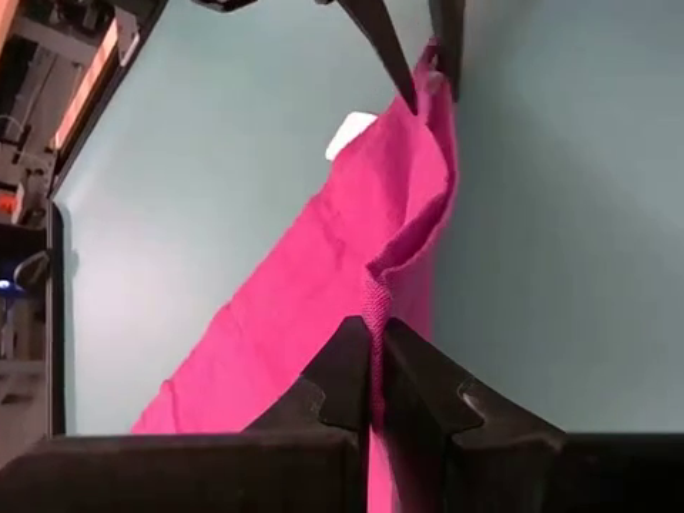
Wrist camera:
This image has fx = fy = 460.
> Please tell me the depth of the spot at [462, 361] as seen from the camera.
Somewhere near 23.4cm.
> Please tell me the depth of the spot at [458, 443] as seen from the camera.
Somewhere near 5.6cm.
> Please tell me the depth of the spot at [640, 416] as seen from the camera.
Somewhere near 17.8cm.
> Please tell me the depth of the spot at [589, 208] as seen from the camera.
Somewhere near 20.9cm.
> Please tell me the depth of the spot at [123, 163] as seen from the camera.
Somewhere near 60.5cm.
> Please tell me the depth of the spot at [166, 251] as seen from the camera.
Somewhere near 47.5cm.
